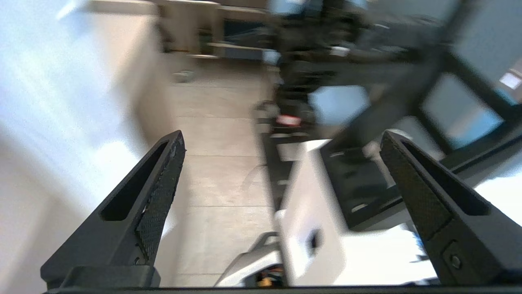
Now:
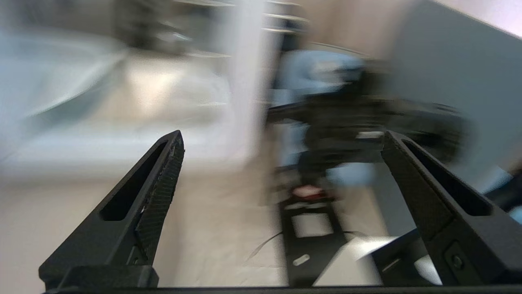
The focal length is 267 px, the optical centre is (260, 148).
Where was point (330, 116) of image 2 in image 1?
[302, 37]
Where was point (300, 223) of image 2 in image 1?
[284, 150]
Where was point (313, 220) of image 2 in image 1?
[295, 147]
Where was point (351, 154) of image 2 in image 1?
[328, 77]
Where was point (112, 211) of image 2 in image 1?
on the gripper
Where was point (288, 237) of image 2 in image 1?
[272, 164]
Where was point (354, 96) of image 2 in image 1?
[325, 13]
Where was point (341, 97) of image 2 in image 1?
[313, 15]
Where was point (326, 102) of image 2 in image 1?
[296, 22]
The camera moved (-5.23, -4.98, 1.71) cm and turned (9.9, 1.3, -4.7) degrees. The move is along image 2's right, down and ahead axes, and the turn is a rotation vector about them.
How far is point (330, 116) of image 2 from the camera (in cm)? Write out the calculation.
Match in image 1: (302, 37)
Lens distortion: small
With the camera's turn undone = (302, 37) rotated by (-9.9, -1.3, 4.7) degrees = (300, 91)
Disparity in x = 300 - 330 = -30 px
Pixels from centre = 300 - 260 = 40 px
Depth = (focal length × move right - pixels from centre × move ahead) / disparity = (267 × (-5.23) - 40 × 1.71) / (-30) = (-1396.41 - 68.4) / (-30) = -1464.81 / (-30) = 48.8 cm
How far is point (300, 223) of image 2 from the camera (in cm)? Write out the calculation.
Match in image 1: (284, 150)
Lens distortion: small
With the camera's turn undone = (284, 150) rotated by (-9.9, -1.3, 4.7) degrees = (276, 198)
Disparity in y = 198 - 223 = -25 px
Pixels from centre = 198 - 148 = 50 px
Depth = (focal length × move down - pixels from centre × move ahead) / disparity = (267 × (-4.98) - 50 × 1.71) / (-25) = (-1329.66 - 85.5) / (-25) = -1415.16 / (-25) = 56.6 cm
